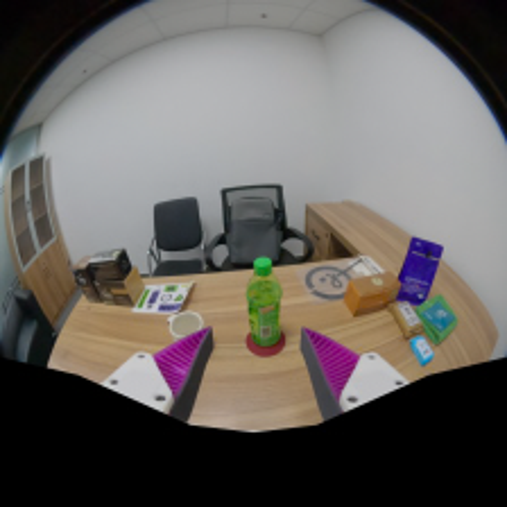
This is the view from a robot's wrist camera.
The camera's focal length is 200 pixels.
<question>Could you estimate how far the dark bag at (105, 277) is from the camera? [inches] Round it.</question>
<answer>Approximately 18 in.</answer>
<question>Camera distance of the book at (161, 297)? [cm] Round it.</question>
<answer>It's roughly 55 cm from the lens.</answer>
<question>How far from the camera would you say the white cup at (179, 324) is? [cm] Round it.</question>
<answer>About 38 cm from the camera.</answer>
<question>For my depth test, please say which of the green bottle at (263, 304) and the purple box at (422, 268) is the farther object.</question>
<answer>The purple box is the more distant one.</answer>
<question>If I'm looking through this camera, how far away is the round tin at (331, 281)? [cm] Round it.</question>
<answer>It's roughly 57 cm from the lens.</answer>
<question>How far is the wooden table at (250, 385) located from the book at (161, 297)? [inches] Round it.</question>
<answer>It comes to 15 in.</answer>
